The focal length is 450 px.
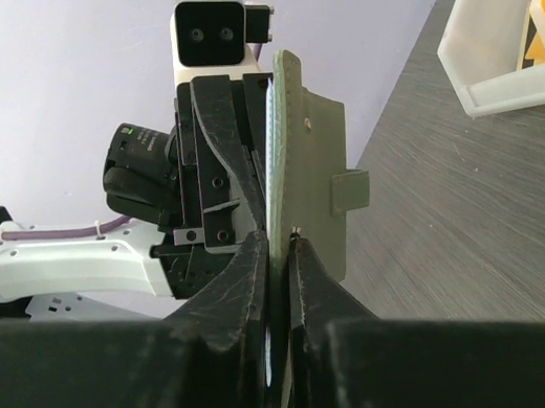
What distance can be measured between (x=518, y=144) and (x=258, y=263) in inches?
13.31

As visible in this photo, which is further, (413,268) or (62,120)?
(62,120)

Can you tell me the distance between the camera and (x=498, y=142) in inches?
15.50

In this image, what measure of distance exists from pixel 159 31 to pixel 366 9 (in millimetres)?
322

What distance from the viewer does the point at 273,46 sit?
70.6cm

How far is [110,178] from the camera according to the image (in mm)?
335

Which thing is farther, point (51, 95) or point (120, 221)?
point (51, 95)

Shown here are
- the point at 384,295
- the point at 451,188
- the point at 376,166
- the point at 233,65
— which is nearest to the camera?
the point at 233,65

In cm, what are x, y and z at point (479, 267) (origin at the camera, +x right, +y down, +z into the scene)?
(16.9, 5.2, 36.4)

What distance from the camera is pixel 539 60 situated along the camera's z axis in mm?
354

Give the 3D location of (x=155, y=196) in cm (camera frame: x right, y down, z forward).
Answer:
(-8.6, -0.6, 33.9)

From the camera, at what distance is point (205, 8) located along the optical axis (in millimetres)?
261

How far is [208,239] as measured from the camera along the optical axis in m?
0.252

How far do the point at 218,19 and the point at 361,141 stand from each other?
0.524m

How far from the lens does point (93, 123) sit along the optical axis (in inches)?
28.38

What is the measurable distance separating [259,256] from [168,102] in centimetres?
65.1

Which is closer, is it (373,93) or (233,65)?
(233,65)

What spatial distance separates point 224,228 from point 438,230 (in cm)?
26.2

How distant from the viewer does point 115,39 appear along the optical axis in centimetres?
68.2

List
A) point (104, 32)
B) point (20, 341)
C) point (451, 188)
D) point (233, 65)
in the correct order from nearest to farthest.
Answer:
point (20, 341), point (233, 65), point (451, 188), point (104, 32)

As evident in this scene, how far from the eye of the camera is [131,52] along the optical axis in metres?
0.691

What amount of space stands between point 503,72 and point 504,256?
165 mm

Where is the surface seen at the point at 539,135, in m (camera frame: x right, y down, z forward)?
(0.212, -0.054, 0.348)
